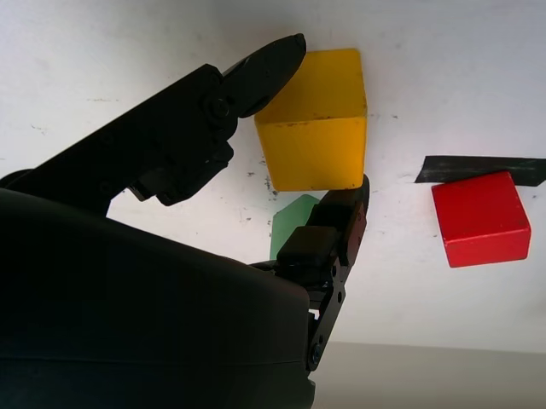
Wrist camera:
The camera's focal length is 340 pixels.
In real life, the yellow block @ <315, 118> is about 2.6 inches long.
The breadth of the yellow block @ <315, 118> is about 1.8 inches.
